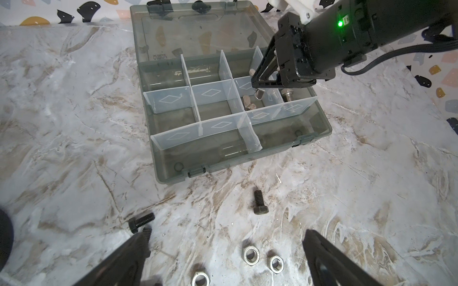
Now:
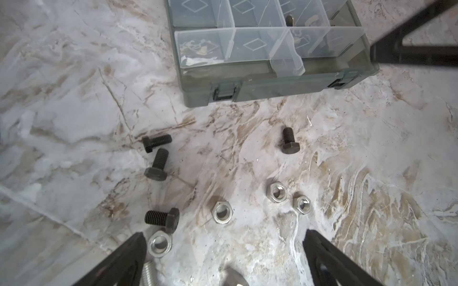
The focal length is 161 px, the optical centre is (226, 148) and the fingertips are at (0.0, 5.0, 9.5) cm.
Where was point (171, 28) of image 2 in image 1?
[151, 120]
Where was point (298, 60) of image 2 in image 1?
[256, 138]
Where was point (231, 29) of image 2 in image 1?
[197, 123]
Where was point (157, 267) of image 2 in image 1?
out of view
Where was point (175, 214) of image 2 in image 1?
out of view
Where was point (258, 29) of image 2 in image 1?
[220, 117]
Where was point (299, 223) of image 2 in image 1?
[274, 281]
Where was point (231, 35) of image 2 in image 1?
[199, 125]
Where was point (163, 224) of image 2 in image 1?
out of view
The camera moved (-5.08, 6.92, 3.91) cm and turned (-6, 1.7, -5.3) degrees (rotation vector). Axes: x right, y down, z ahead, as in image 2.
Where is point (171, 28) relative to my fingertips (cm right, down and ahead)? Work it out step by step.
Match in image 1: (151, 120)
Lens distortion: small, but non-square pixels can throw off triangulation
Estimated depth ≈ 18.7 cm
Right of the camera ≈ -6.3 cm
Down from the camera ≈ -13.1 cm
From the fingertips = (right, down, depth) − fingertips = (-6.3, -13.1, 18.7) − (0.0, 5.0, 9.5) = (-6.3, -18.1, 9.2) cm
Between the fingers? no
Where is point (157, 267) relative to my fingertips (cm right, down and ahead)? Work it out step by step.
Match in image 1: out of view, so can't triangulate
Estimated depth ≈ 17.4 cm
Right of the camera ≈ -7.4 cm
Down from the camera ≈ 12.1 cm
From the fingertips = (right, down, depth) − fingertips = (-7.4, 12.1, 17.4) − (0.0, 5.0, 9.5) = (-7.4, 7.1, 7.9) cm
Between the fingers? no
